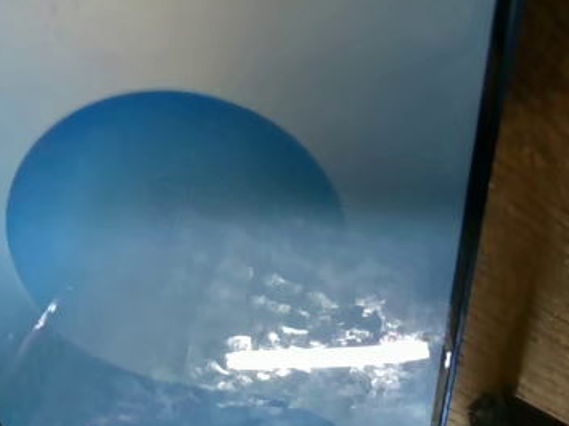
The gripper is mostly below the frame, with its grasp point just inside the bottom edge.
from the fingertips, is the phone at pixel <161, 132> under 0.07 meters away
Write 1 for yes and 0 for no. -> 1
